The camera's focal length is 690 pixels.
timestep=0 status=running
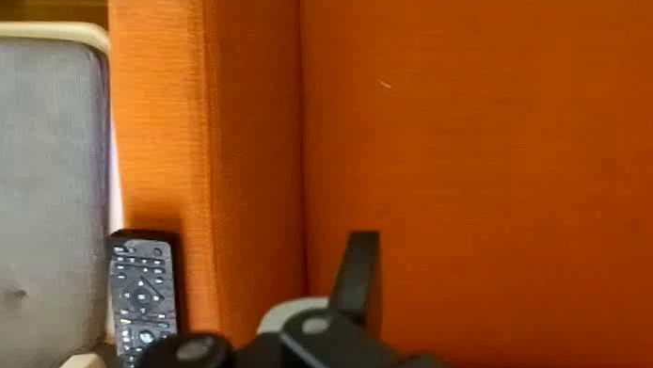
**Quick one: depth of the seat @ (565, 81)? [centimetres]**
68.1

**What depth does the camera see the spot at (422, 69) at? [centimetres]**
71.4

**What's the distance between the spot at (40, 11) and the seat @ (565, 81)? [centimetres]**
94.9

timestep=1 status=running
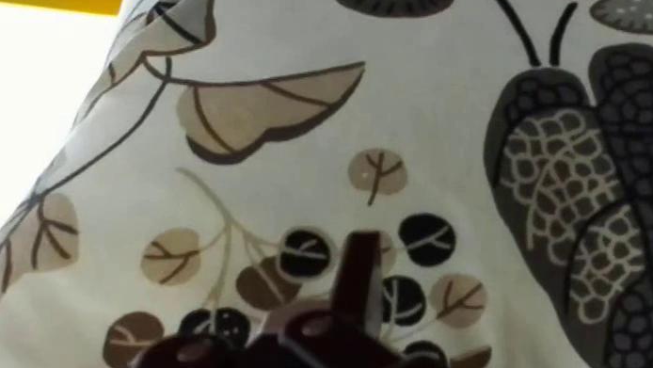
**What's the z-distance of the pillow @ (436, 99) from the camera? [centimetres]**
26.5

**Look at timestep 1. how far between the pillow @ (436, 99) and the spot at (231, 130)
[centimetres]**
7.8

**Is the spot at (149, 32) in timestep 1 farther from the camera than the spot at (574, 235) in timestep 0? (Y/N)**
N

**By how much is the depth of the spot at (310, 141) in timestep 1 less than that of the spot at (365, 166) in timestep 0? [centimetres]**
49.2

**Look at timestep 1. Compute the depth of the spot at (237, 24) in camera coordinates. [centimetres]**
29.4

